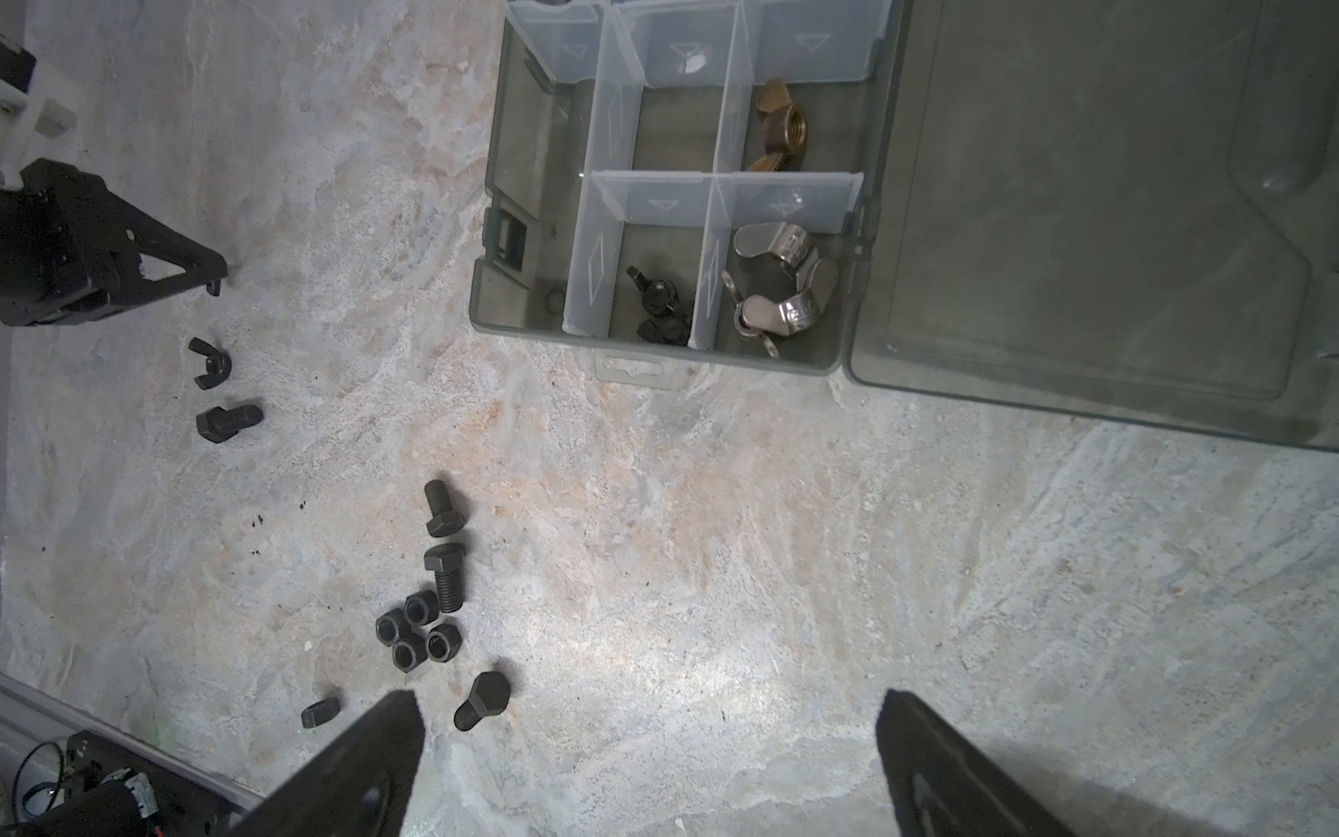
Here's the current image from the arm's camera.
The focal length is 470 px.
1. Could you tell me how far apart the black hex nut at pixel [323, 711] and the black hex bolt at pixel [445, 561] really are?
approximately 16.5 cm
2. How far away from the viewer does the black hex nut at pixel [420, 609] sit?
approximately 33.6 cm
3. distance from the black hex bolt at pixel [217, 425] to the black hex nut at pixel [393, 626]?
approximately 21.3 cm
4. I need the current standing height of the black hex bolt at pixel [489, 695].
approximately 2.4 cm
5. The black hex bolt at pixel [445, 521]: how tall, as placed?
approximately 2.2 cm
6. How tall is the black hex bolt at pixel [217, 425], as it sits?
approximately 2.5 cm
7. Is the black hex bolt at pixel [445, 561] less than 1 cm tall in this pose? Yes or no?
no
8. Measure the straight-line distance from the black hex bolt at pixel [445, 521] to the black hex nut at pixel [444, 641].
approximately 7.9 cm
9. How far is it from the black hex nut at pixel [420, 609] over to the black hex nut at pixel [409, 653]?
approximately 3.4 cm
